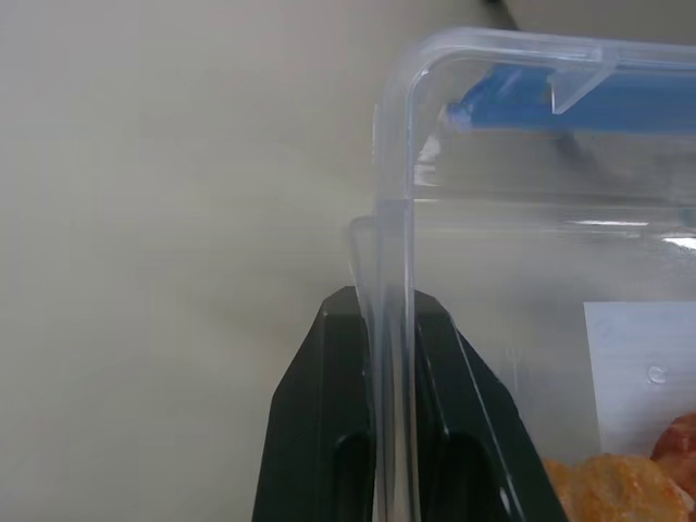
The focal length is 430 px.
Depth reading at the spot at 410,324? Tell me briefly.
Approximately 7.4 cm.
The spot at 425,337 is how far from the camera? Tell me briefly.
I'd say 7.2 cm.
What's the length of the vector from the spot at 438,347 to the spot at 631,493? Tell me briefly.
It's about 6.9 cm.
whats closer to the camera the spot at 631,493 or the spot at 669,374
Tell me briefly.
The spot at 631,493, it seems.
